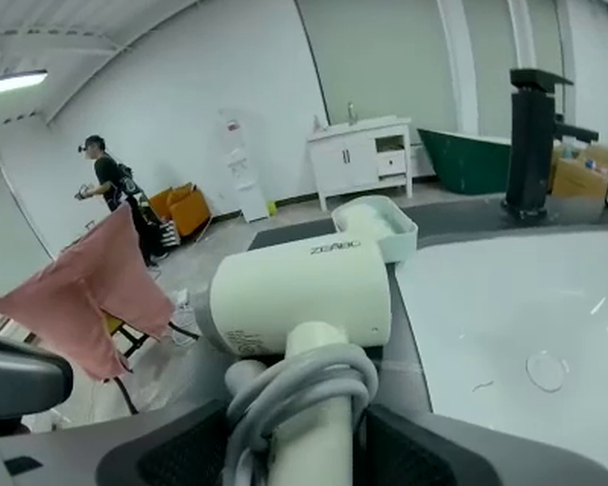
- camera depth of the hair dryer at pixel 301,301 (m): 0.12
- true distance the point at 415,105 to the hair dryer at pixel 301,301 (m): 3.13
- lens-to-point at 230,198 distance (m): 3.04
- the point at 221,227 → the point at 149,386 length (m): 2.22
